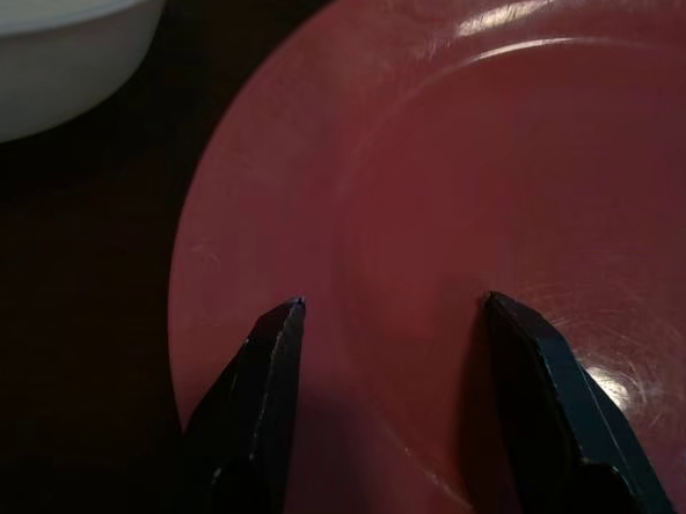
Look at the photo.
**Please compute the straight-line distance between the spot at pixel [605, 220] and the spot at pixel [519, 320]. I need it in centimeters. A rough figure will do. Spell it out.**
four centimetres

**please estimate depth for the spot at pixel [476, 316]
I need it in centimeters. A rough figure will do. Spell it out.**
eleven centimetres

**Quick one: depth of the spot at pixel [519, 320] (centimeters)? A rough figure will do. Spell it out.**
nine centimetres

